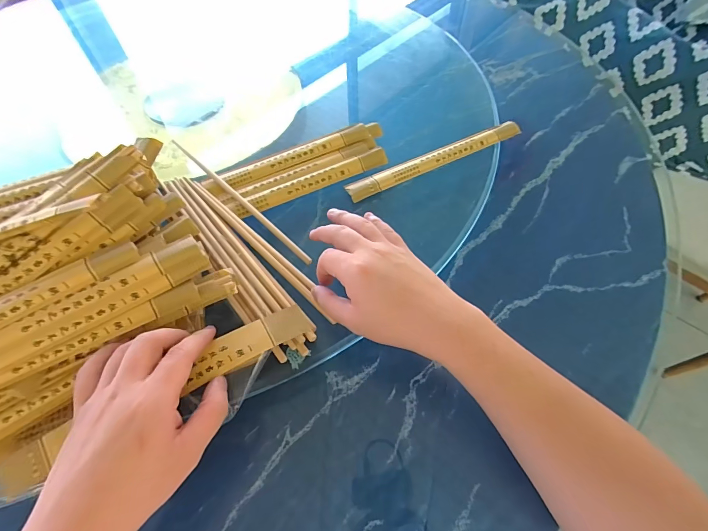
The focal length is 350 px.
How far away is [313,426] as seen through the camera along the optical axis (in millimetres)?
329

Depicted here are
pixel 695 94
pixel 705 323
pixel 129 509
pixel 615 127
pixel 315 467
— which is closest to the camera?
pixel 129 509

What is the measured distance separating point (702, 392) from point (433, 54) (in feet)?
4.061

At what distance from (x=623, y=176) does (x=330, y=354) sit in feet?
1.576

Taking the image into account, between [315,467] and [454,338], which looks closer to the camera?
[454,338]

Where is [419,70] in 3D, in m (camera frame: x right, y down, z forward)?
(0.113, -0.334, 0.601)

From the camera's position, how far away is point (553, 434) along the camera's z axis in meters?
0.251

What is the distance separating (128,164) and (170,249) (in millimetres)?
94

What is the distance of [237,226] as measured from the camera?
39.4 cm

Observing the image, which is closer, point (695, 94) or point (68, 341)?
point (68, 341)

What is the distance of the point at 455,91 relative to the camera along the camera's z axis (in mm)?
566

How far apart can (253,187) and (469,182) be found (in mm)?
272

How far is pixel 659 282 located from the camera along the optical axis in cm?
40.0

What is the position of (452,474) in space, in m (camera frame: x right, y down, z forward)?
(0.086, 0.184, 0.308)

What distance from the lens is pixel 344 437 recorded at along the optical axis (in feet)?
1.056

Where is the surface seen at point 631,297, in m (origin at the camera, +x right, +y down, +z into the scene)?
(0.309, 0.036, 0.389)

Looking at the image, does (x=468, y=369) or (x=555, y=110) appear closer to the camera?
(x=468, y=369)

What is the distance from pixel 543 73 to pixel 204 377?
72.4cm

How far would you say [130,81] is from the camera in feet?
4.625

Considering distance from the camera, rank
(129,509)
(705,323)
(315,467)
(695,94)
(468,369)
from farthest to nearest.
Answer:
1. (705,323)
2. (695,94)
3. (315,467)
4. (468,369)
5. (129,509)

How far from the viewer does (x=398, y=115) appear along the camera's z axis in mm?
542

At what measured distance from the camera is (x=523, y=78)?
62.9cm

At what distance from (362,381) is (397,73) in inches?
20.03
